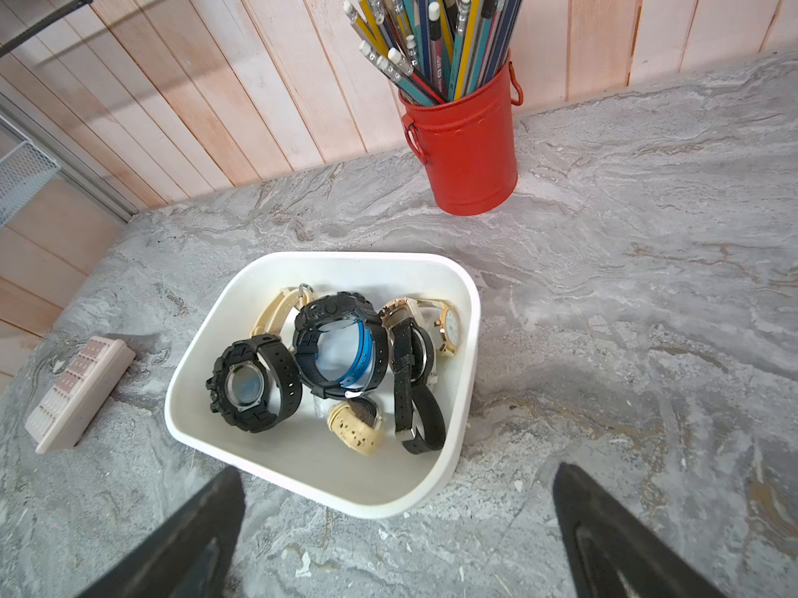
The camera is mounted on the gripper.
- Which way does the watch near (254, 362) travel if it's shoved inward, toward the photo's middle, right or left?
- right
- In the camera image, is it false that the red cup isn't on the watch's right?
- yes
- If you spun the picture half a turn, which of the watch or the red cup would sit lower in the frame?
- the red cup
